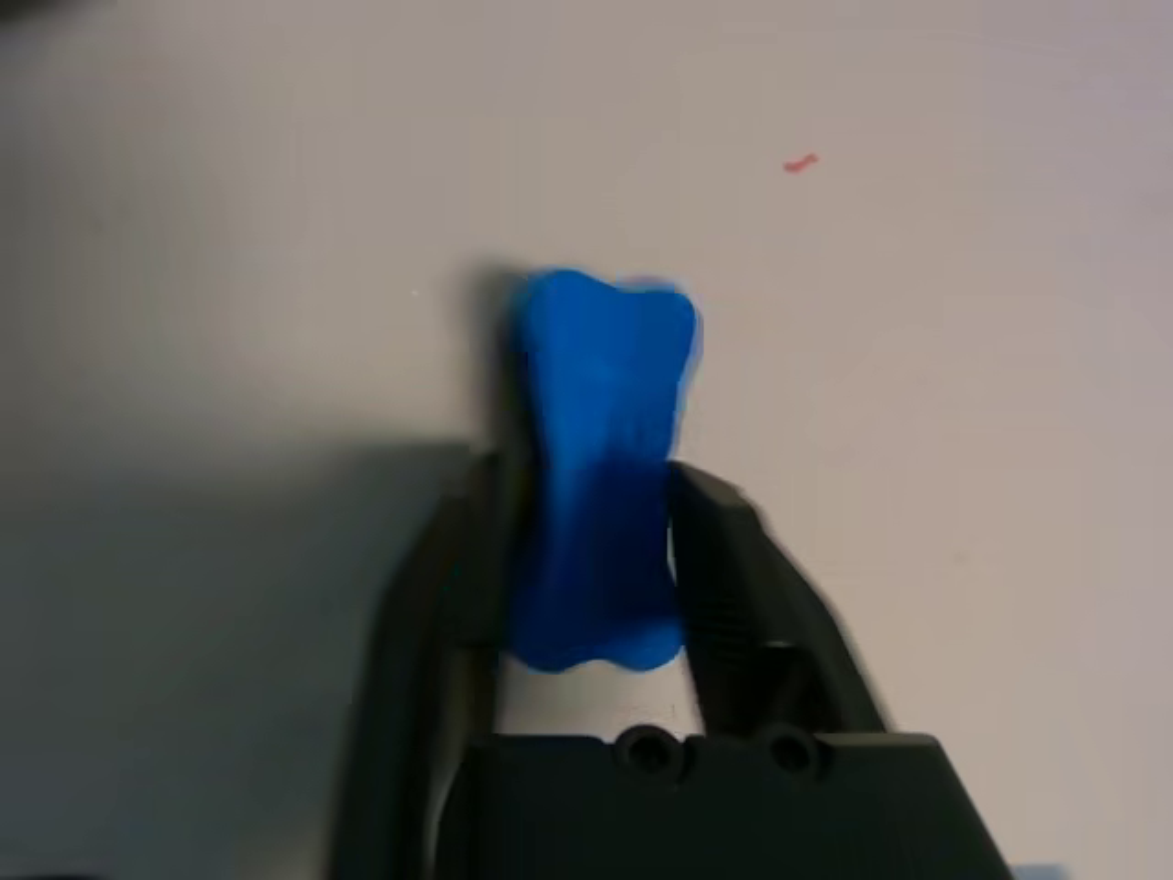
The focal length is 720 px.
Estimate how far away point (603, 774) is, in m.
0.063
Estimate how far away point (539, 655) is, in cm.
12.9
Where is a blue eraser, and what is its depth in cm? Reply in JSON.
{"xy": [602, 461], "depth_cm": 13.6}
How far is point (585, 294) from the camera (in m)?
0.140
